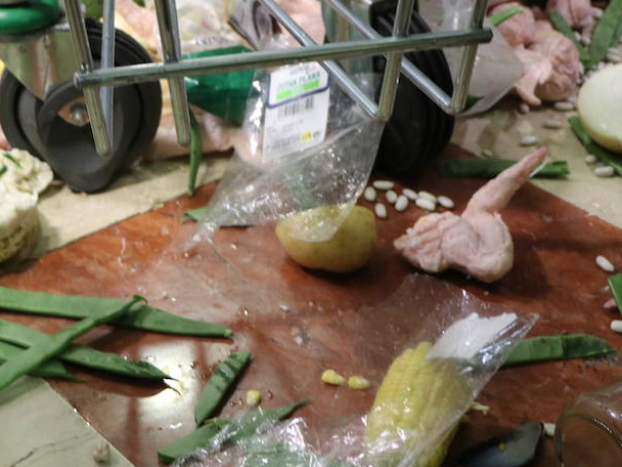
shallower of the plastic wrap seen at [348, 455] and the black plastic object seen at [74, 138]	The plastic wrap.
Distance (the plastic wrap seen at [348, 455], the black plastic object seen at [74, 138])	31.3 centimetres.
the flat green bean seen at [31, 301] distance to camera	87.7 centimetres.
